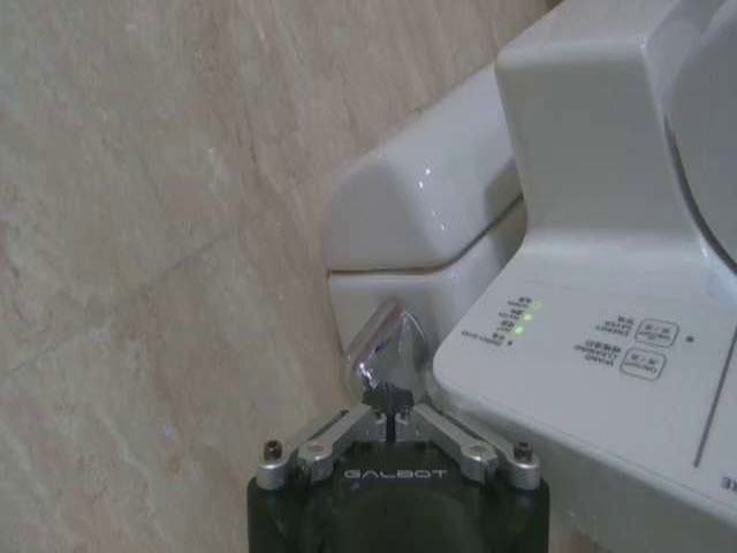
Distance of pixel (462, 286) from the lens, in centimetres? It's 31.2 centimetres away.
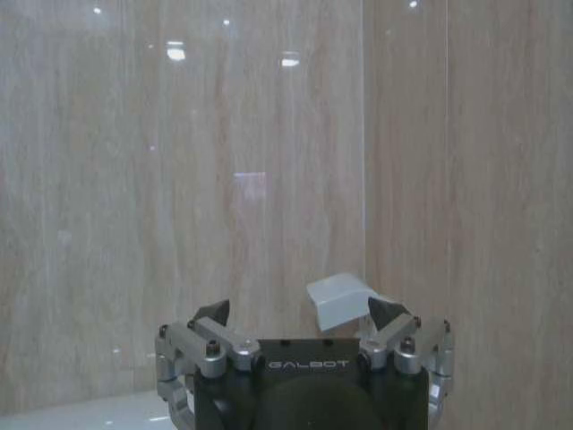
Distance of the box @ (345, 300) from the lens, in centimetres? It's 49.1 centimetres away.
